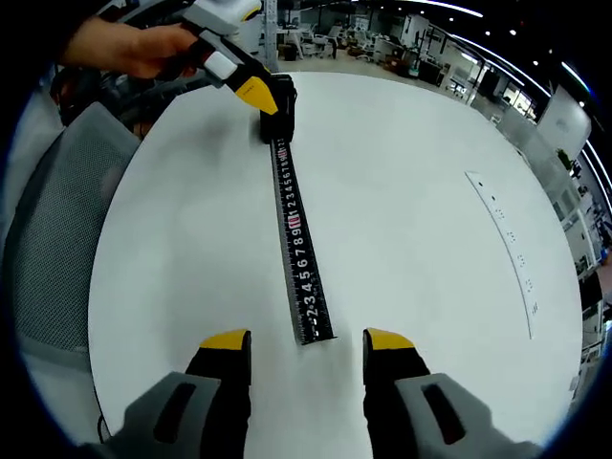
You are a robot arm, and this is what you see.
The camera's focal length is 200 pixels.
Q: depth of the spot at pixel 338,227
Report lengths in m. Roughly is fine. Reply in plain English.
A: Relative to the camera, the spot at pixel 338,227 sits at a depth of 0.19 metres.
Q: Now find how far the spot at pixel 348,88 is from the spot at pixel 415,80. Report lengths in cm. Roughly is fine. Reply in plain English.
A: The distance separating the spot at pixel 415,80 and the spot at pixel 348,88 is roughly 462 centimetres.
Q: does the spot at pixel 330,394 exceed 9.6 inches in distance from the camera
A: no
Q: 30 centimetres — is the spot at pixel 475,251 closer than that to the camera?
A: yes
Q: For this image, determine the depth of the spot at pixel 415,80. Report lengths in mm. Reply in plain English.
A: From the lens, the spot at pixel 415,80 is about 3015 millimetres away.
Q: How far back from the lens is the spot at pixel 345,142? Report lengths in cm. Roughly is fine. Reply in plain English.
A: The spot at pixel 345,142 has a depth from the camera of 26 centimetres.
